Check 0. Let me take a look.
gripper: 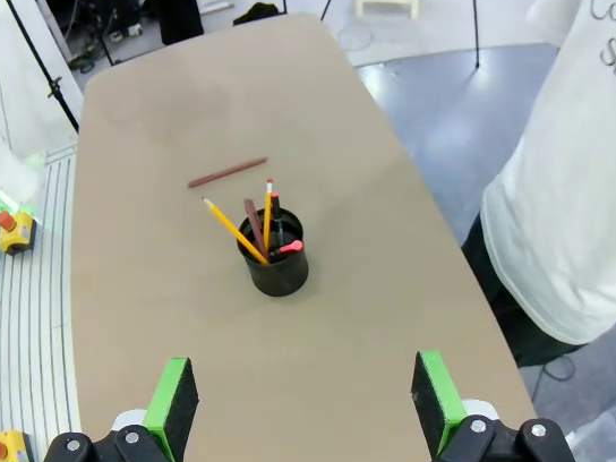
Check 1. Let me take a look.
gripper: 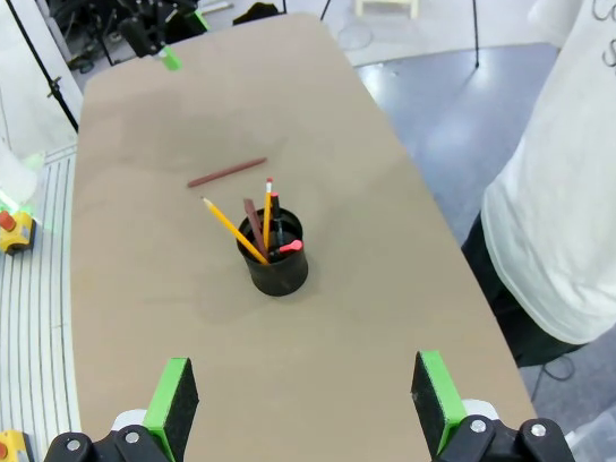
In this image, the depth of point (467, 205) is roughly 68.6 inches.
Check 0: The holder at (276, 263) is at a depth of 19.2 inches.
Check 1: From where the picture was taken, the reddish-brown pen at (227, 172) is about 26.9 inches away.
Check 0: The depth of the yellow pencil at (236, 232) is 19.0 inches.
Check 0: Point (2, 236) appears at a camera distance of 29.8 inches.
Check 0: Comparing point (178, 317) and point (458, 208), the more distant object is point (458, 208).
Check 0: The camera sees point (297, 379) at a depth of 19.7 inches.
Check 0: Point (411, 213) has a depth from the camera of 24.3 inches.
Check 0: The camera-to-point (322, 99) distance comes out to 30.2 inches.
